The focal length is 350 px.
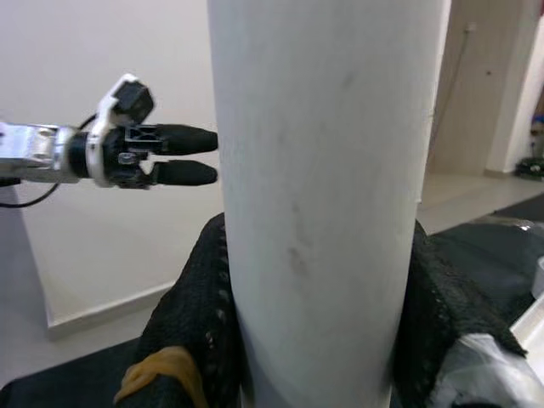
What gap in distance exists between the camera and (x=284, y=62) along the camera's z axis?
5.2cm

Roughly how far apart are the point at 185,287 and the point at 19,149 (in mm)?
336

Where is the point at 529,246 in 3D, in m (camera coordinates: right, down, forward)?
(0.297, 0.054, 0.404)

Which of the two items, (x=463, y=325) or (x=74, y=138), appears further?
(x=74, y=138)

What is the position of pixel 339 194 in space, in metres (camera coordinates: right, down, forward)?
(0.010, -0.001, 0.052)

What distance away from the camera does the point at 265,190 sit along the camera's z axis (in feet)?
0.177

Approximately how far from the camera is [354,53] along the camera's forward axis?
0.169 feet

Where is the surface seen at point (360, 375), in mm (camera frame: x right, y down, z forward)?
(15, 32, 62)

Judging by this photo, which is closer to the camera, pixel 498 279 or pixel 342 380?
pixel 342 380

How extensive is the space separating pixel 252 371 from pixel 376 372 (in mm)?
23

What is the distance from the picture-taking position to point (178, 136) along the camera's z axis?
31.8cm

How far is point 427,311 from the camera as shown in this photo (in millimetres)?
59

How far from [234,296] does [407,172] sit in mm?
37

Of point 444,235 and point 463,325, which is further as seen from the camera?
point 444,235

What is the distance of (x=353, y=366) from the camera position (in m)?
0.061

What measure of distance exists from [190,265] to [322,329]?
0.028m

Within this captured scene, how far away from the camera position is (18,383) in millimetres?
218

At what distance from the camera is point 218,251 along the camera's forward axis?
0.229ft

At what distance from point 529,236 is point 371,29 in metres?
0.483

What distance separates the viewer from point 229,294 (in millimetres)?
63
